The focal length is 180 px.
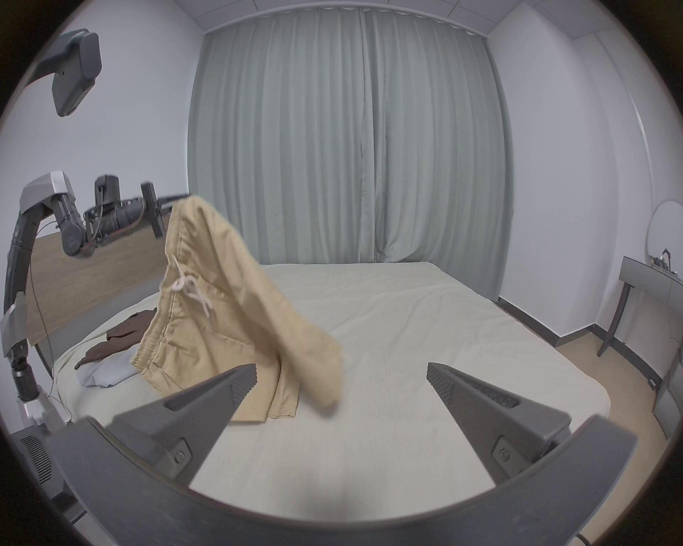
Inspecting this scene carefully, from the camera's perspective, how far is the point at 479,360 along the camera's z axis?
41.7cm

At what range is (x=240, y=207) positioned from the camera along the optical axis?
1.336m

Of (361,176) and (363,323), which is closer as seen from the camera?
(363,323)

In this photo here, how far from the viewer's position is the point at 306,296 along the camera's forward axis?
2.865 ft

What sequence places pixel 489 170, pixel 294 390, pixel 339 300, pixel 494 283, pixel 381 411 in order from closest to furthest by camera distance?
pixel 381 411 → pixel 294 390 → pixel 339 300 → pixel 489 170 → pixel 494 283

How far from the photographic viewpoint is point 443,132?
1.110 meters

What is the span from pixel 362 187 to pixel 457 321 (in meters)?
1.095

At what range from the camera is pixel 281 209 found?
1.389 meters

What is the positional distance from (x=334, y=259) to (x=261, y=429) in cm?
131.8

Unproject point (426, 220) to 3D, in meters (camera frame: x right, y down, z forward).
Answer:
(0.675, -0.413, 1.333)

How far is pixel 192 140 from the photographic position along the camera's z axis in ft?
3.564

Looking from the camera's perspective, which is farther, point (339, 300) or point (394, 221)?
point (394, 221)

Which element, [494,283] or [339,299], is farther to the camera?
[494,283]

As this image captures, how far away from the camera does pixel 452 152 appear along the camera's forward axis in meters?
1.159

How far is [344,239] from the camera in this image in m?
1.473

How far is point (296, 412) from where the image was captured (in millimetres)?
324

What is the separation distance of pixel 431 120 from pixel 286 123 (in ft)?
3.674

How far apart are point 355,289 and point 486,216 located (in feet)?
4.438

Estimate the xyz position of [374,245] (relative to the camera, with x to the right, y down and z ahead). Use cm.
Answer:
(27.2, -22.1, 144.5)

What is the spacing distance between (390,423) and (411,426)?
1.68 inches

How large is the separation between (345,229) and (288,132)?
0.887 m

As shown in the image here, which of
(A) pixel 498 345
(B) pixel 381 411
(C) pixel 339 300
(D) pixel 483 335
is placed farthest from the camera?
(C) pixel 339 300

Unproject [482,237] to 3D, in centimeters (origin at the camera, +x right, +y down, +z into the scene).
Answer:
(123.7, -31.0, 134.3)
